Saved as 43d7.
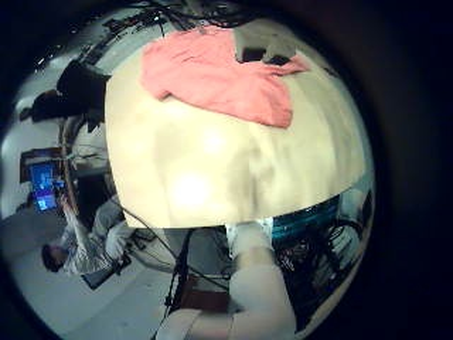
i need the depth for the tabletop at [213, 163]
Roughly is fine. 0.23 metres
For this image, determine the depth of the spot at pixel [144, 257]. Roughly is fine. 1.64 metres
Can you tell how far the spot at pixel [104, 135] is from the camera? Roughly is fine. 1.46 metres
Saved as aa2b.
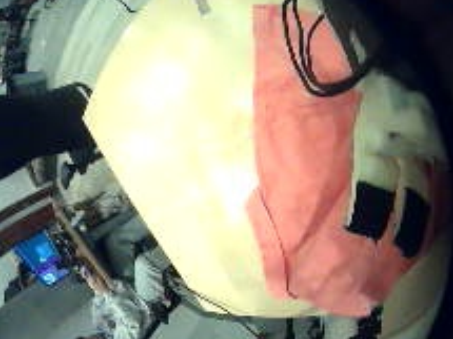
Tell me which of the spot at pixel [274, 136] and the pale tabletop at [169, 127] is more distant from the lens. the pale tabletop at [169, 127]
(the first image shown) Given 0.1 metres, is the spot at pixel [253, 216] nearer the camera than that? no
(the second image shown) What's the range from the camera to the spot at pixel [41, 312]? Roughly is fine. 0.47 metres
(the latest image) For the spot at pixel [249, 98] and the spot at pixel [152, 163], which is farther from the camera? the spot at pixel [152, 163]
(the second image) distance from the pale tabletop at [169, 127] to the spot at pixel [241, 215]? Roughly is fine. 0.21 metres
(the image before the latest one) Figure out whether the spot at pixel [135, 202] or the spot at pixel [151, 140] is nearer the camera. the spot at pixel [151, 140]
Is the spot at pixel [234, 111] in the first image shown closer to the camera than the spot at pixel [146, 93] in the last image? yes
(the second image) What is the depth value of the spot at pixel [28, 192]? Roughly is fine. 1.81 metres
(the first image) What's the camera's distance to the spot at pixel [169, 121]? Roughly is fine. 0.25 metres
